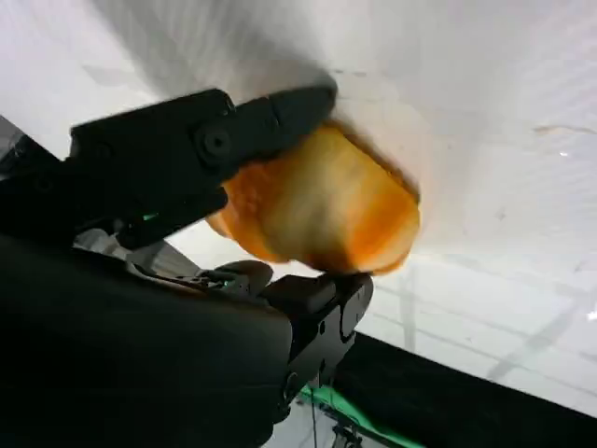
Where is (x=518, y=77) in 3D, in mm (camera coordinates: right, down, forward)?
(57, -39, 94)

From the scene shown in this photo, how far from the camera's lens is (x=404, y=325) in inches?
13.76

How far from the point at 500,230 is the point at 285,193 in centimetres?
9.6

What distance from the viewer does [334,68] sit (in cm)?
11.8

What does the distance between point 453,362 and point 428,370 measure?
1.087ft

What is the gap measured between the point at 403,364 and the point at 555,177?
655 millimetres

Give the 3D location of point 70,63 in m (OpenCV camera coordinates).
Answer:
(-0.122, -0.088, 0.193)

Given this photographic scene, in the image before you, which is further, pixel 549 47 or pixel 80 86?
pixel 80 86

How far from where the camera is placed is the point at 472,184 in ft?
0.45

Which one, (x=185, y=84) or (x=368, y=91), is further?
(x=185, y=84)

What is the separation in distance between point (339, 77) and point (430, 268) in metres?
0.14

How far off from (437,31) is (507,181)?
0.06 metres

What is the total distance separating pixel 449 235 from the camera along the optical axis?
0.18 metres

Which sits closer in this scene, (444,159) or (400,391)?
(444,159)

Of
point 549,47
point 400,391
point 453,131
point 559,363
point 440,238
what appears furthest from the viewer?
point 400,391

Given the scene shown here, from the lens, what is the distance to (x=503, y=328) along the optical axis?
253 mm

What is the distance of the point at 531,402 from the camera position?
2.133 feet

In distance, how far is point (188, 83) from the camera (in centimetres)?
16.1

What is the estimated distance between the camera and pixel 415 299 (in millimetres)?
276

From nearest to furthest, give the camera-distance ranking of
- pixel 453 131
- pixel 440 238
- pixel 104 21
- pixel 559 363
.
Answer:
pixel 453 131 → pixel 104 21 → pixel 440 238 → pixel 559 363

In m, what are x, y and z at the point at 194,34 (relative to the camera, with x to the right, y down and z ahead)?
(-0.038, -0.070, 0.132)

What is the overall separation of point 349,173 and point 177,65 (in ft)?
0.29

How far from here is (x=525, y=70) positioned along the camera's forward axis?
3.59 inches
